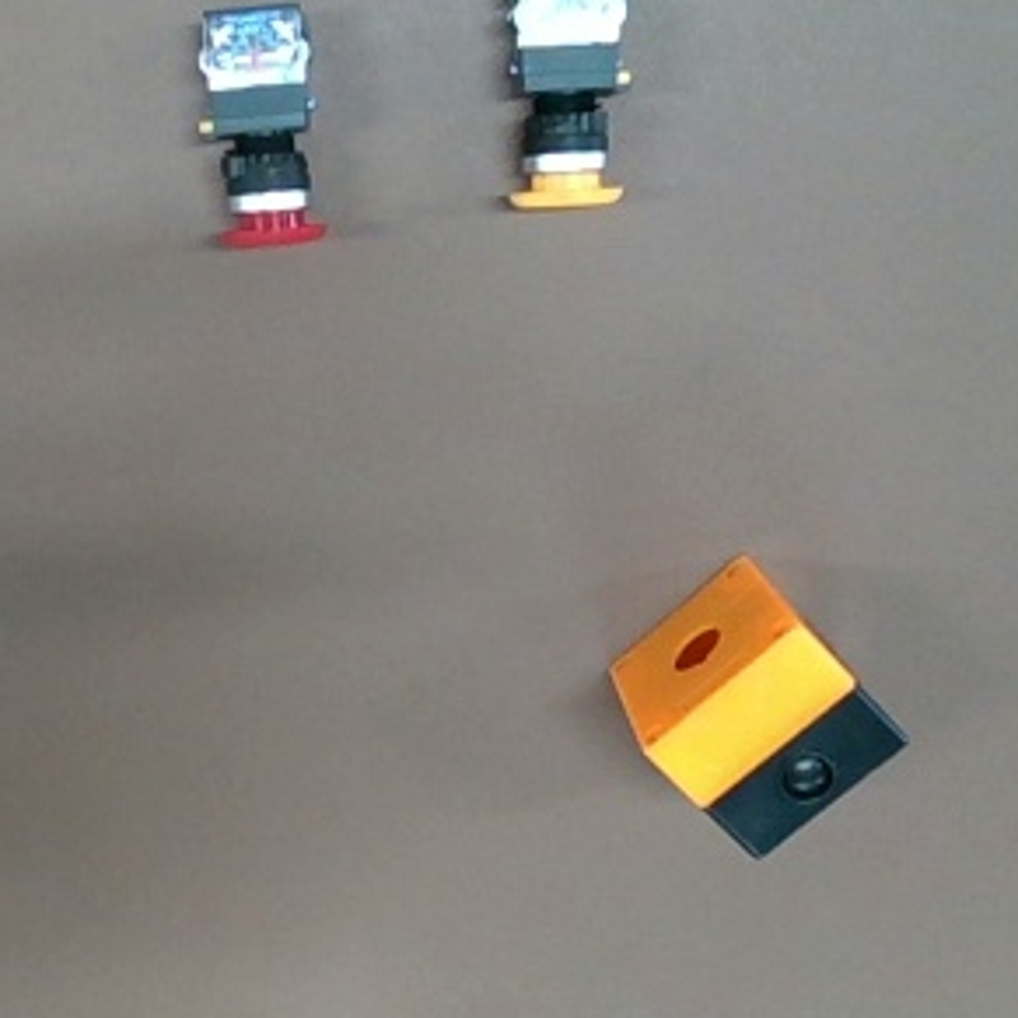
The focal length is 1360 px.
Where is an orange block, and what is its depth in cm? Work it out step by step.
Pixel: (729, 676)
Endpoints: (644, 751), (799, 620)
Size in pixels = sqrt((799 - 644)^2 + (751 - 620)^2) = 203 px
Actual size: about 7.1 cm
Depth = focal length * actual size / size in pixels = 1360 * 7.1 / 203 = 47.6 cm
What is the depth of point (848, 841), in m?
0.581
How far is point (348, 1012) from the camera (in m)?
0.616
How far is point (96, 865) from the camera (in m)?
0.591
